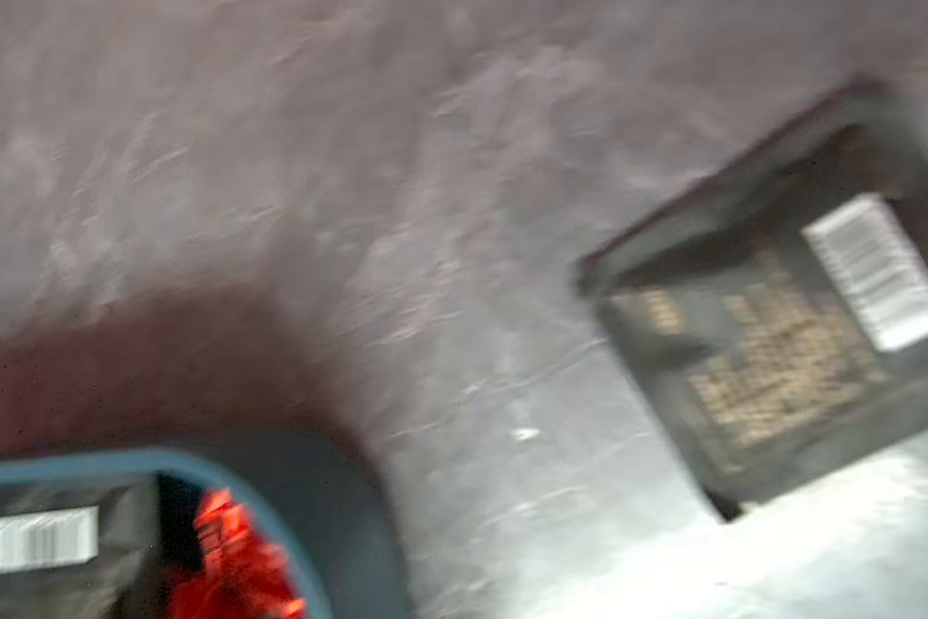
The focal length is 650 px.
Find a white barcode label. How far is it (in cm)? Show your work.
Position in the image: (880, 276)
Edges: (837, 209), (922, 340)
Size in pixels = √((922 − 837)² + (340 − 209)²) = 156 px
True size ≈ 3.8 cm
Depth = focal length × true size / size in pixels = 650 × 3.8 / 156 = 15.8 cm
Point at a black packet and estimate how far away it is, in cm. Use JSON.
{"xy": [810, 311], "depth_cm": 17.5}
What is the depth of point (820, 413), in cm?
18.0
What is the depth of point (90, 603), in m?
0.237
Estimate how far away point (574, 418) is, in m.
0.209
